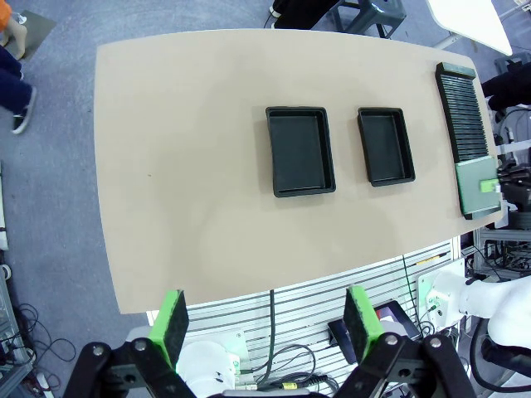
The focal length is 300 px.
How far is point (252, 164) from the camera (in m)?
0.621
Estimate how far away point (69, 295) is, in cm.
126.7
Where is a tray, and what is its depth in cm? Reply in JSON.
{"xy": [303, 169], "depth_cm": 64.6}
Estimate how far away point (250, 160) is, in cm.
62.0
